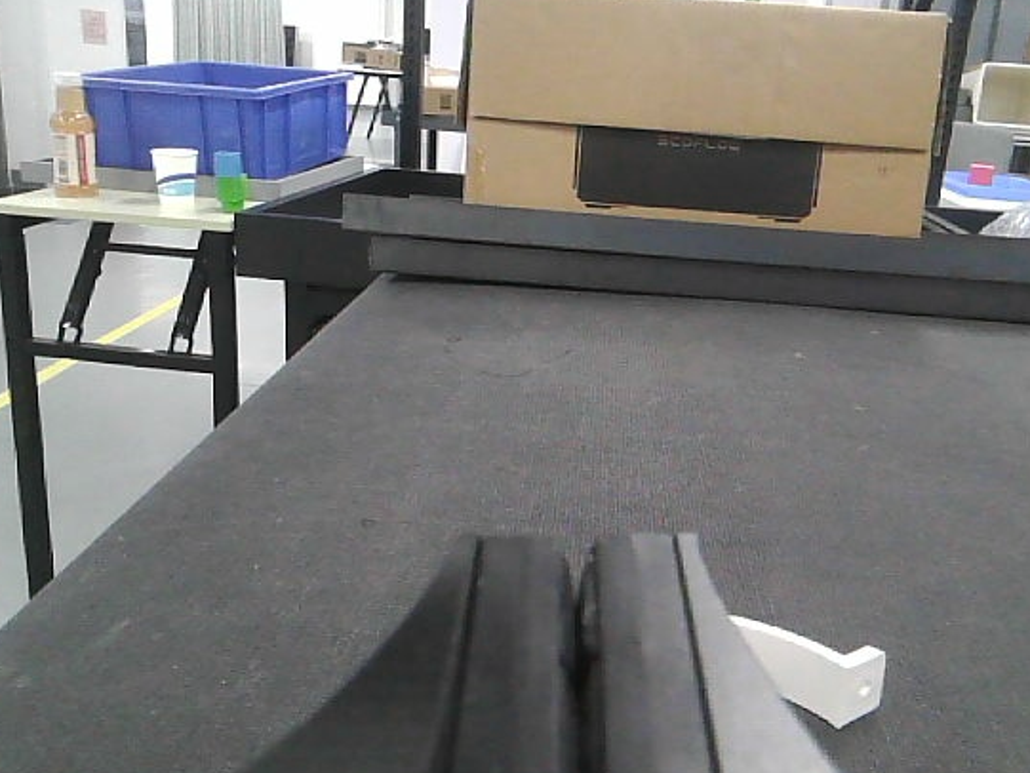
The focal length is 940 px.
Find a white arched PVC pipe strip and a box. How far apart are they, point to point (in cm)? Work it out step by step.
White arched PVC pipe strip: at (836, 686), depth ~ 35.0 cm
Box: at (608, 113), depth ~ 98.1 cm
Offset across the image ~ 36.2 cm
Depth offset = 98.1 - 35.0 = 63.1 cm
Straight-line distance = sqrt(offset across the image**2 + depth offset**2) = sqrt(36.2**2 + 63.1**2) = 72.7 cm
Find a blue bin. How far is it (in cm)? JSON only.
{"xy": [282, 115], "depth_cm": 180.1}
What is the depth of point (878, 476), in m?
0.564
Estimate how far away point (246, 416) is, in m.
0.617
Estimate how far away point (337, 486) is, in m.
0.520
